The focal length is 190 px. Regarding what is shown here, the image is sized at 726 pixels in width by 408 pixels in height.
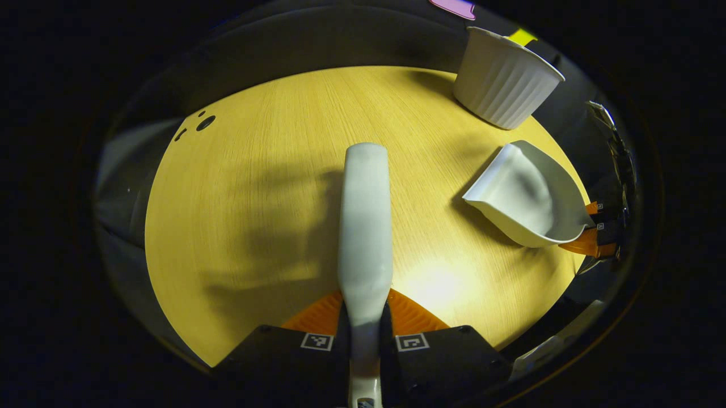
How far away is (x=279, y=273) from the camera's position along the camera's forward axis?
0.173 meters

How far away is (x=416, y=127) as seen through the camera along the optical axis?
24.4 centimetres

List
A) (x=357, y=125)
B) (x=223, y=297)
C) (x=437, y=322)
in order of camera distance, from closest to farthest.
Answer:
(x=437, y=322) < (x=223, y=297) < (x=357, y=125)

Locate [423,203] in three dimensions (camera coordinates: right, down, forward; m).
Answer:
(0.071, -0.005, 0.205)

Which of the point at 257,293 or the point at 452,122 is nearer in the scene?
the point at 257,293

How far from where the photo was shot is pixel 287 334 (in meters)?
0.065

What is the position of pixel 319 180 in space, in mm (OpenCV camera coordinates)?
(-53, -36, 210)

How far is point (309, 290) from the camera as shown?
16.8 centimetres

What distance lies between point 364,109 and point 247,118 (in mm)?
219

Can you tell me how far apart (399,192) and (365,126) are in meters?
0.124

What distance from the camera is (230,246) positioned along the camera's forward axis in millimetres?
178

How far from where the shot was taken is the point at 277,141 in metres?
0.228

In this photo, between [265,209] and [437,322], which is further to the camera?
[265,209]

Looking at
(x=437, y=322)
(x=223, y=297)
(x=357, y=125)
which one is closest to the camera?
(x=437, y=322)

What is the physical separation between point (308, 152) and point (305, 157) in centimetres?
1.1

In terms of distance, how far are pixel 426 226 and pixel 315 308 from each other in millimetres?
150

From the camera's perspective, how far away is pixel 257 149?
224 mm

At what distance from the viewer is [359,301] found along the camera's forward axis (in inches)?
3.73

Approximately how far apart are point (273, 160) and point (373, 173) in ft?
0.535

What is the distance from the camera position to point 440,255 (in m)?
0.185

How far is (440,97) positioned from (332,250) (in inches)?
14.65

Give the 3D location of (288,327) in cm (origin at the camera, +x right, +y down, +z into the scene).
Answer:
(-4.4, 8.1, 7.7)
